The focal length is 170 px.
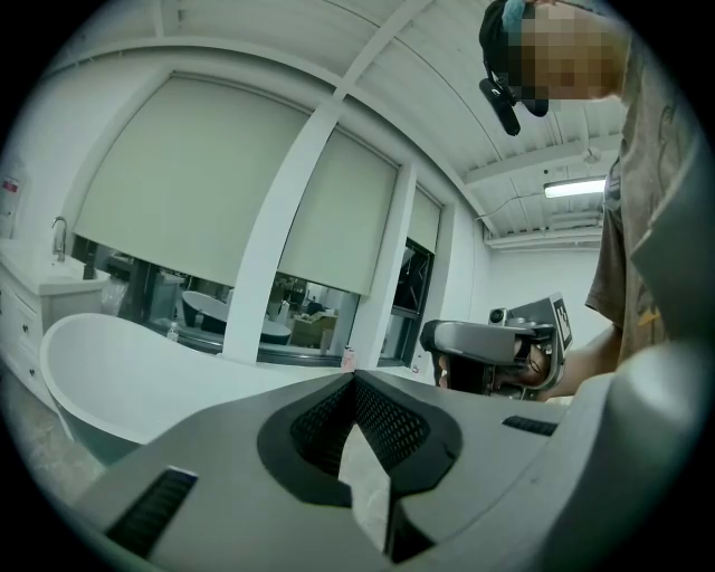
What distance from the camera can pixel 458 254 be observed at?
1.892m

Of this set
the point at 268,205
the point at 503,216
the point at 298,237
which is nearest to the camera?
the point at 268,205

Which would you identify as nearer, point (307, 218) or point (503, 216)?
point (307, 218)

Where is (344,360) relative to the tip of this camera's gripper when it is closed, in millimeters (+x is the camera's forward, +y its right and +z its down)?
(1153, -107, 535)

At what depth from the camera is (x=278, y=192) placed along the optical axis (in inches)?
35.57

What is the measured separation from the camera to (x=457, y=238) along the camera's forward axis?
187.3cm

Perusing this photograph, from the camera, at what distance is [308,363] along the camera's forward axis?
1.316 m

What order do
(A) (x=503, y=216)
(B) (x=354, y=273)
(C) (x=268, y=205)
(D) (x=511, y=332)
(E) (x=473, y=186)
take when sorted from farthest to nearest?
(A) (x=503, y=216) > (E) (x=473, y=186) > (B) (x=354, y=273) > (C) (x=268, y=205) > (D) (x=511, y=332)

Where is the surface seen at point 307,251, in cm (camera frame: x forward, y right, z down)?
(116.3, -35.3, -24.3)

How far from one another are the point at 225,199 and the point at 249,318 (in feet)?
2.561

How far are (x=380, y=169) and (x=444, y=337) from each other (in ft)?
5.890

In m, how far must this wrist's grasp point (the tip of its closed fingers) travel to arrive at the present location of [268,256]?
0.978

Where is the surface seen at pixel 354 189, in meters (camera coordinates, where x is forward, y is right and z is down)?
(1.328, -0.022, -0.828)

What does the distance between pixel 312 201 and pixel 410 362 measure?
1.942 metres

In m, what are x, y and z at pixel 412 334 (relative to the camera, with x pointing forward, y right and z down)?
(1.922, 0.665, 0.586)

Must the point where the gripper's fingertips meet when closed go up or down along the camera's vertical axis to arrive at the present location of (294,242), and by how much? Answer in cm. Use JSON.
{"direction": "up", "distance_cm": 35.2}

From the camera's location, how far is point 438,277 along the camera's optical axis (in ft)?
6.063

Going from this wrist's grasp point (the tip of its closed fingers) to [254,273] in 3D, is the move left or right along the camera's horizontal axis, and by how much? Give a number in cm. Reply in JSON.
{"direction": "left", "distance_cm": 59.2}

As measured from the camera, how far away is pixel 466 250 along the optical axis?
200.9cm

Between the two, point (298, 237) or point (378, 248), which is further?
point (378, 248)

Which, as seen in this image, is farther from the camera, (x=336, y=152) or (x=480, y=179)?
(x=480, y=179)

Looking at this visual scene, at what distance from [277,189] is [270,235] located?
29.7 cm

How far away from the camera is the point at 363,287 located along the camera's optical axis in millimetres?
1413

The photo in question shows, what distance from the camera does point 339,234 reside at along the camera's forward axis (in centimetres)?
127.7

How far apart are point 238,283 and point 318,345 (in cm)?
89.6

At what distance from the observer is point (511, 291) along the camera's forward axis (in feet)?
7.294

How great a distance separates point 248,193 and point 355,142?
1.094 m
